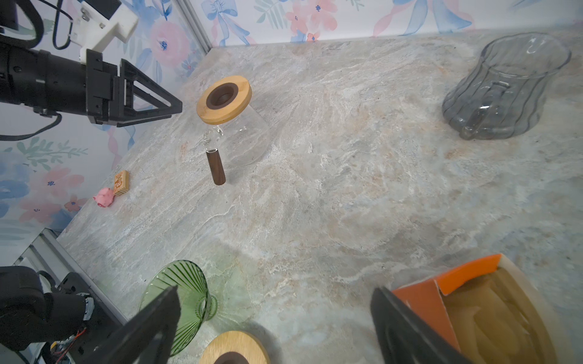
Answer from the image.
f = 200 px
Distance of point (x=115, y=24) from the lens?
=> About 24.9 centimeters
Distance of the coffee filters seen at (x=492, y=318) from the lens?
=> About 13.9 centimeters
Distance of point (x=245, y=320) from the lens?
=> About 28.3 centimeters
